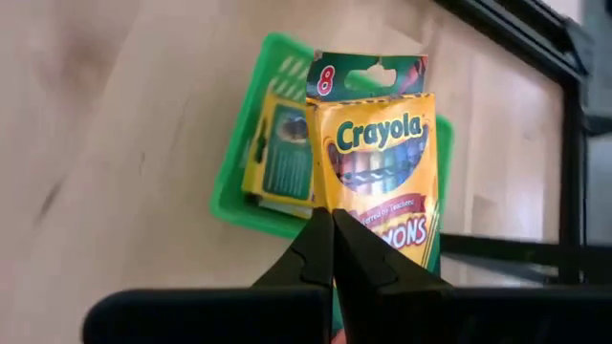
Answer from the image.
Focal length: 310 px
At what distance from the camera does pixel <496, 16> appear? About 13.2 inches.
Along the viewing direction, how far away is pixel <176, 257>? About 7.6 inches.
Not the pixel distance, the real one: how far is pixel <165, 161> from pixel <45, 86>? About 3.0 inches.
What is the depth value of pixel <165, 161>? About 7.8 inches.
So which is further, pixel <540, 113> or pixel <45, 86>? Pixel <540, 113>.
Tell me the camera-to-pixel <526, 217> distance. About 13.3 inches.
